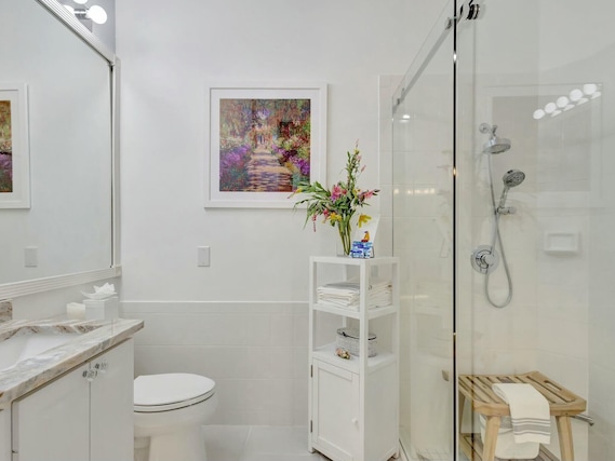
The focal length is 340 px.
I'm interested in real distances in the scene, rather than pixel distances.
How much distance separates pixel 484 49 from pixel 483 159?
37 cm

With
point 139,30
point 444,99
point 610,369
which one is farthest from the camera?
point 139,30

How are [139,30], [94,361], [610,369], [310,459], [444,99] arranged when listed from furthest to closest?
[139,30]
[310,459]
[444,99]
[94,361]
[610,369]

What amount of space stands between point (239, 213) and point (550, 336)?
155 centimetres

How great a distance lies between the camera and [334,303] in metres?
1.66

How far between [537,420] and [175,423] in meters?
1.30

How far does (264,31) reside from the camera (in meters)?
1.97

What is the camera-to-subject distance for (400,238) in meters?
1.87

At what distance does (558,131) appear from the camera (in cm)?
91

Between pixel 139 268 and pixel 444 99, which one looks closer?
pixel 444 99

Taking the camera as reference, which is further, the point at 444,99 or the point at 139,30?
the point at 139,30

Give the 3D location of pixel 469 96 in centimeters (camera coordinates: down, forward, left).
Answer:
(-47, 120, -57)

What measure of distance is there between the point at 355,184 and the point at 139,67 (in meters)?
1.44

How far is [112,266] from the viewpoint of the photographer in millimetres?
1947

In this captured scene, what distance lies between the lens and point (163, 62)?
6.51 feet

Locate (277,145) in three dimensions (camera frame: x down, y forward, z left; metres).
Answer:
(-0.50, 1.97, 0.18)

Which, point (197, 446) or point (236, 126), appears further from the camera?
point (236, 126)

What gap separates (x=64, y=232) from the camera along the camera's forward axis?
1.60 meters

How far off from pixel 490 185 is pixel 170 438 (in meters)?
1.64

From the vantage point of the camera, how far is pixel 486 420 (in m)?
1.07

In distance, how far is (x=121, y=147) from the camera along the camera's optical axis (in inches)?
79.0

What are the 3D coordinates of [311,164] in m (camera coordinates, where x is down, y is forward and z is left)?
(-0.38, 1.97, -0.03)

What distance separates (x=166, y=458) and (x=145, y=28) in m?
2.26
